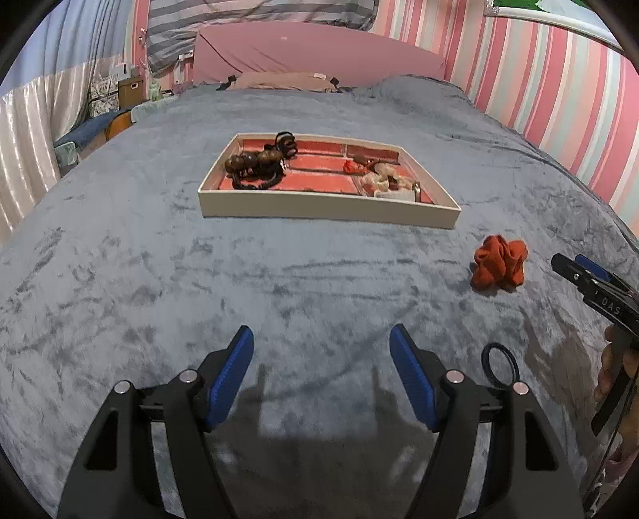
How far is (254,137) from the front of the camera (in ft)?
1.349

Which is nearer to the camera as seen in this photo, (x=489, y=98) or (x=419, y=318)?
(x=419, y=318)

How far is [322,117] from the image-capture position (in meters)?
0.672

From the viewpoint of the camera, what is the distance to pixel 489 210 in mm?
379

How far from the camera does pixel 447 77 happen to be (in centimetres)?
142.1

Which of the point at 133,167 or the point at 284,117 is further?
the point at 284,117

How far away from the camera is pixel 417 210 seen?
281 mm

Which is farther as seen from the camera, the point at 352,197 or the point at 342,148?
the point at 342,148

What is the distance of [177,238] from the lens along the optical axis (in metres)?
0.230

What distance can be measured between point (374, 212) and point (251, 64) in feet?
5.873

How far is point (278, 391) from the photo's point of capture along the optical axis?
0.469 ft

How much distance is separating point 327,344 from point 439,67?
2292 millimetres

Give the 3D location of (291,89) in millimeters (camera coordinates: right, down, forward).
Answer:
(-174, -1039, 1210)

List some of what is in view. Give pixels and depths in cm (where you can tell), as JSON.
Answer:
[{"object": "black hair tie", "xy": [499, 369]}, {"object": "blanket", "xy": [160, 280], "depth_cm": 19.1}, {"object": "orange scrunchie", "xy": [499, 266], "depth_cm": 20.0}, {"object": "pink headboard", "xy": [320, 52], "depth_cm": 130.4}, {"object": "cream jewelry tray", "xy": [328, 208], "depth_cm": 26.8}]

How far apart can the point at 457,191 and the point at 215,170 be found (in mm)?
429

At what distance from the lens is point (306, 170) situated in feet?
1.221

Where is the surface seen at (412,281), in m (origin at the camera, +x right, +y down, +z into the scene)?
(0.089, 0.019, 0.226)

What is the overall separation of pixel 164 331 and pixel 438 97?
1.736 m
